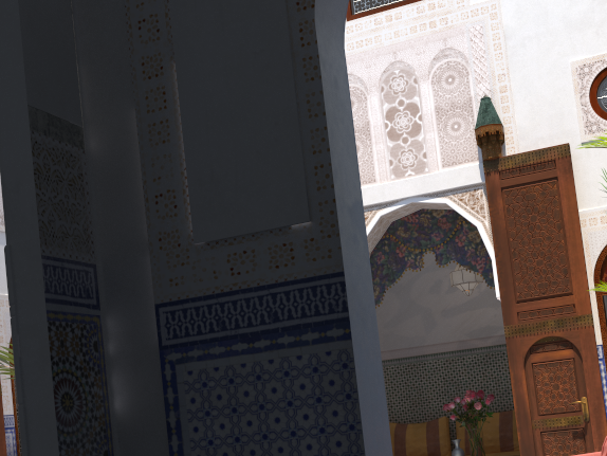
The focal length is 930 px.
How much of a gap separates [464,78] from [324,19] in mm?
5001

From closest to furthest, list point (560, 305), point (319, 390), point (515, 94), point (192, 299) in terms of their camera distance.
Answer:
point (319, 390) → point (192, 299) → point (560, 305) → point (515, 94)

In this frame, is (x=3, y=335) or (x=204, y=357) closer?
(x=204, y=357)

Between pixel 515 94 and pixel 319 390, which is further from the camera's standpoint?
pixel 515 94

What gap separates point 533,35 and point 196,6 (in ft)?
16.0

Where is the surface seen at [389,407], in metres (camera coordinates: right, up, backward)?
(0.83, -1.73, -8.79)

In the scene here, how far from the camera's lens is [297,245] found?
1.80 m

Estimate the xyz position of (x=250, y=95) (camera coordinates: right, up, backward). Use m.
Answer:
(-0.10, 0.26, -1.88)

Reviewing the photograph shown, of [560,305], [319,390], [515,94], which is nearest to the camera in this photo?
[319,390]

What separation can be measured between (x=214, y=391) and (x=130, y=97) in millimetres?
654

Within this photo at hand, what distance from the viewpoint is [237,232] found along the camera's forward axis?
185 centimetres

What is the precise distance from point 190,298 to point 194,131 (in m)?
0.34

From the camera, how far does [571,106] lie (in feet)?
20.5

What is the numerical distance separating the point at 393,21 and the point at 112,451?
5.41 m

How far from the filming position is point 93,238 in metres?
1.99

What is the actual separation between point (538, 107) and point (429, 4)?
1100 millimetres

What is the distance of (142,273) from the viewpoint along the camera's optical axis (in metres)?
1.95

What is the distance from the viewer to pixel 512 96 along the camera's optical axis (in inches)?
253

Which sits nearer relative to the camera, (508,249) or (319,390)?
(319,390)

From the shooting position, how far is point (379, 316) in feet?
29.4

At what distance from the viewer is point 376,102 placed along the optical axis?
6805 mm

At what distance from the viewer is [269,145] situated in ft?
6.06

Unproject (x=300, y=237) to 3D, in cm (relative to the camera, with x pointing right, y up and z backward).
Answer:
(0, -2, -180)
